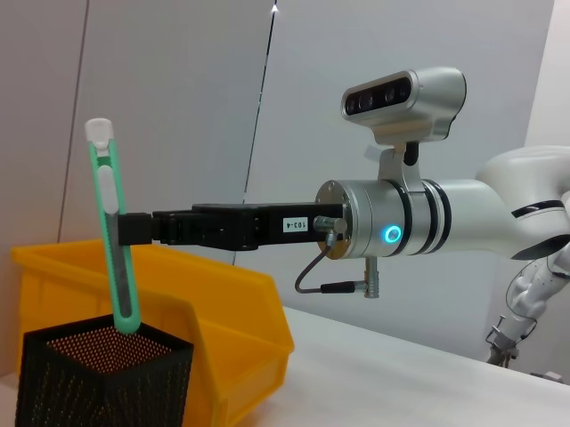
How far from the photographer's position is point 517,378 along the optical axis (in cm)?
71.7

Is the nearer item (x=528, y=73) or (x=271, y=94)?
(x=528, y=73)

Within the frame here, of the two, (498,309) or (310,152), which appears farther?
(498,309)

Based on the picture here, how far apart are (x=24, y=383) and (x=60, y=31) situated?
0.31 metres

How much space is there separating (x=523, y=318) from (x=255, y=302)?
170.2cm

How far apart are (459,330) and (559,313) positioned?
1.92 metres

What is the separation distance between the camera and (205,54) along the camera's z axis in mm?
709

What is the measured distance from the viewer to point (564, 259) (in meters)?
1.79

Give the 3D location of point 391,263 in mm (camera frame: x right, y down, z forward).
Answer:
(174, 74, 842)

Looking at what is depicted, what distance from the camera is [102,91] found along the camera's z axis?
1.779 ft

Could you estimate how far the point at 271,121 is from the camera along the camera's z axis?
89.7cm

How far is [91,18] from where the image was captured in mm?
510

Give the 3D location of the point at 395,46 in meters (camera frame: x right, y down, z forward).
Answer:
(0.176, -0.256, 0.825)

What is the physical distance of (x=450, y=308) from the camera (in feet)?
2.68

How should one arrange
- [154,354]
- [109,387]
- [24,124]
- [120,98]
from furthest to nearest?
[120,98] → [24,124] → [154,354] → [109,387]

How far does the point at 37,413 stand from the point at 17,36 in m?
0.30

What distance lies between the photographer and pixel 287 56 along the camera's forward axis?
0.88 metres
